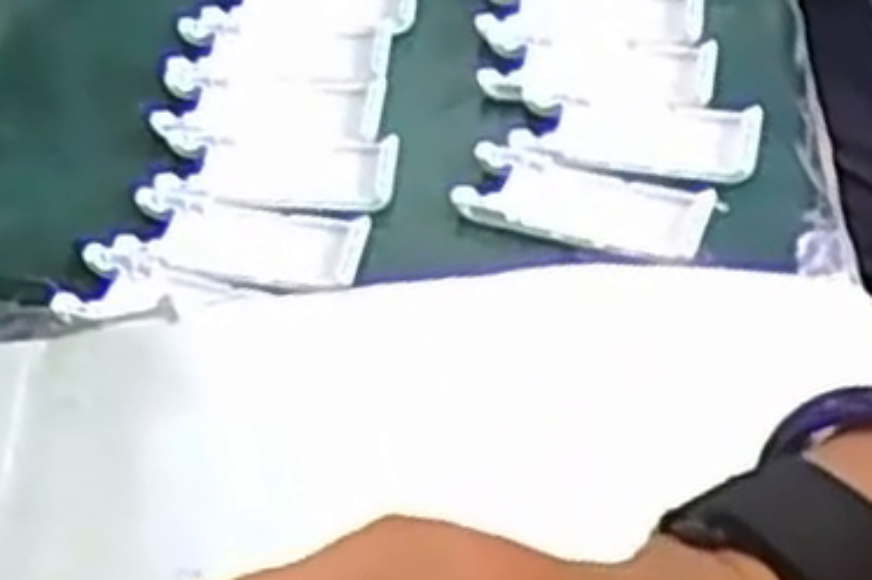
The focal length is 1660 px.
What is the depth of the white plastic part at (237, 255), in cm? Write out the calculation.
Edges: (143, 244), (360, 260)
True size ~ 9.4 cm
Size in pixels = sqrt((360 - 143)**2 + (260 - 244)**2) = 218 px
Depth = focal length * true size / size in pixels = 1660 * 9.4 / 218 = 71.6 cm
